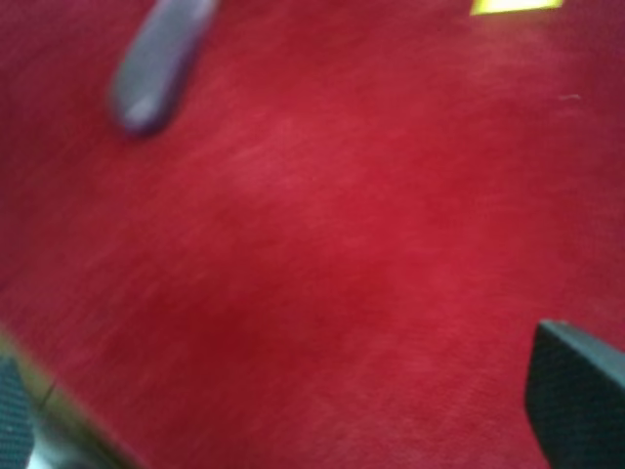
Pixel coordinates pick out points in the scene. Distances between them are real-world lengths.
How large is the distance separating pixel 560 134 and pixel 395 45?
0.140 metres

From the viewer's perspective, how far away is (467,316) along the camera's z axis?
377mm

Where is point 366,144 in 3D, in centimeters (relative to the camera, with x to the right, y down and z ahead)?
(3.5, -7.4, 43.0)

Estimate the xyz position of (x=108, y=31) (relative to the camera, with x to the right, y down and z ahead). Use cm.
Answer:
(-16.4, -16.8, 47.2)

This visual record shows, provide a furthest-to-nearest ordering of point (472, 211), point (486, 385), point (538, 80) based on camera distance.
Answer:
1. point (538, 80)
2. point (472, 211)
3. point (486, 385)

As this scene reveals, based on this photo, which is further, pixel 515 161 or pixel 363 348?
pixel 515 161

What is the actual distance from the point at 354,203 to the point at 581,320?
16.1 cm

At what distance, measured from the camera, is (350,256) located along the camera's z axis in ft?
1.294

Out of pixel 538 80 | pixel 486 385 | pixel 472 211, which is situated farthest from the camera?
pixel 538 80

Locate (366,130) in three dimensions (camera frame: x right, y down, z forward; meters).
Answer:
(0.035, -0.085, 0.435)

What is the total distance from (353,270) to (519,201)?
12.4 cm

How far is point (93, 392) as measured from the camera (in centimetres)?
36.2

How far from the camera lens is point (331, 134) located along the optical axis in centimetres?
43.4

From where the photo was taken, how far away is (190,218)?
408 mm

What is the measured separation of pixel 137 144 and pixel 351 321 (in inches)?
7.90

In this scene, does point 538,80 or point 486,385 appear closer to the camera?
point 486,385

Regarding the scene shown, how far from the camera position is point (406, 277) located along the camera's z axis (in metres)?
0.388

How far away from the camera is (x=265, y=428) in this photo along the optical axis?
0.352 m

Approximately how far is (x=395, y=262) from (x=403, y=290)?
0.066 ft

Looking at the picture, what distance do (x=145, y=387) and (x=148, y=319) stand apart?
42mm

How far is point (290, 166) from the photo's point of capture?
16.67 inches

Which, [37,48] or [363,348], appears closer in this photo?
[363,348]

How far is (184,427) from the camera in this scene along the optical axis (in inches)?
13.90
